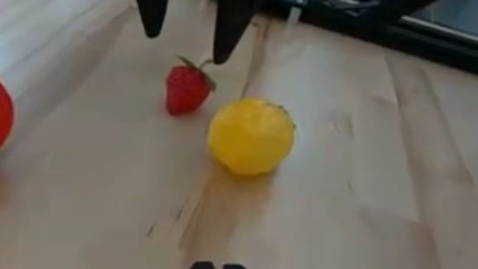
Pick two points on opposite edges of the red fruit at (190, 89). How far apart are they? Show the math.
True size ≈ 3.5 cm
Endpoints: (190, 62), (190, 112)
Size in the image = 112 − 62 = 50 px
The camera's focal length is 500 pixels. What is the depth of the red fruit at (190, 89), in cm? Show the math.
Distance = focal length × true size / size in the image = 500 × 3.5 / 50 = 35.0 cm
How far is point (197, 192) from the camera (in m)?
0.29
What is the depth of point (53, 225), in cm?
24.3
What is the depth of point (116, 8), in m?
0.50
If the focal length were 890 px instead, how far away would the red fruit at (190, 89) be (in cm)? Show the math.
Distance = focal length × true size / size in the image = 890 × 3.5 / 50 = 62.3 cm
